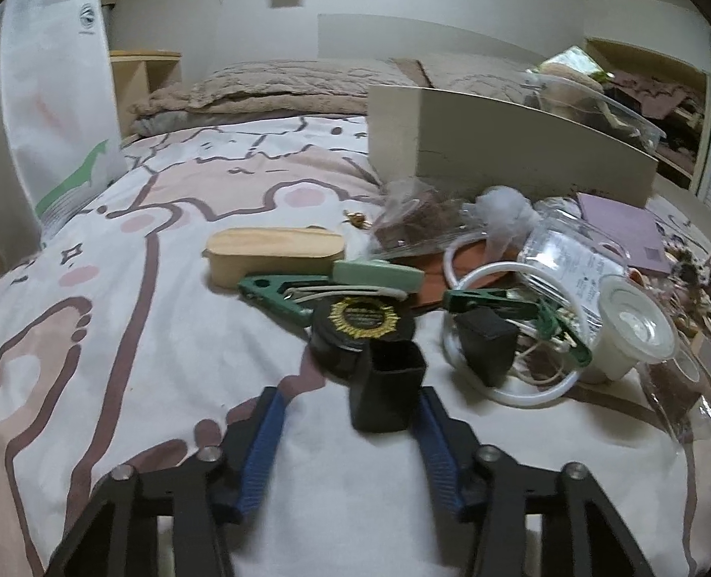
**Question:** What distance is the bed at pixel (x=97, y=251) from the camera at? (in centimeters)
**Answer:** About 20.5 centimeters.

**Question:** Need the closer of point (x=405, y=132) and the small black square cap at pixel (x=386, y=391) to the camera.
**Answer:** I'd say the small black square cap at pixel (x=386, y=391).

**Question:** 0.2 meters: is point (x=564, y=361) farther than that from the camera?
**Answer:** no

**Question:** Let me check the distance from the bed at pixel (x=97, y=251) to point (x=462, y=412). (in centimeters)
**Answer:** Around 30.2 centimeters, point to point.

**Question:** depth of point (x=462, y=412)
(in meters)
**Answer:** About 0.119 meters.

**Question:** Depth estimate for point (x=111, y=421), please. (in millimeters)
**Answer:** About 93 millimeters from the camera.

